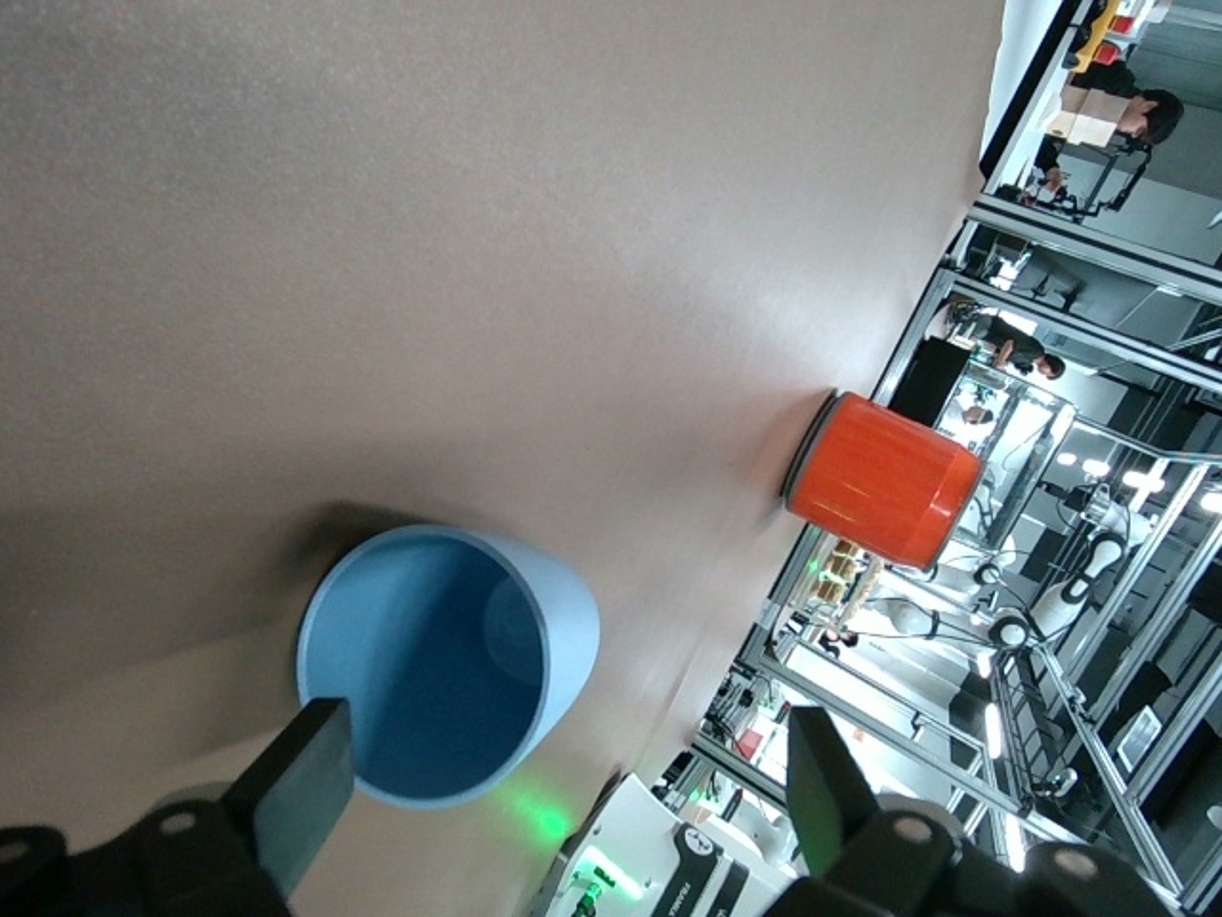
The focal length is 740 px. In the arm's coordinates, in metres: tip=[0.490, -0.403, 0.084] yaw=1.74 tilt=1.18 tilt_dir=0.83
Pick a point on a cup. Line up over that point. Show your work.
Cup: pixel (449, 660)
Spot straight below the gripper: (277, 545)
Error right in the image ~ 0.023 m
Error up in the image ~ -0.106 m
Image right, in the arm's axes = (cos(yaw), sin(yaw)) = (cos(1.74), sin(1.74)) = (-0.168, 0.986)
Image up, in the arm's axes = (-sin(yaw), cos(yaw)) = (-0.986, -0.168)
Move = error right * image right + error up * image up = 0.023 * (-0.168, 0.986) + (-0.106) * (-0.986, -0.168) = (0.101, 0.040) m
New position = tip + move = (0.490, -0.403) + (0.101, 0.040) = (0.591, -0.363) m
Distance to move = sqrt(0.101**2 + 0.040**2) = 0.109 m
Lined up before moving (within 0.02 m)? 0.109 >= 0.02, so no
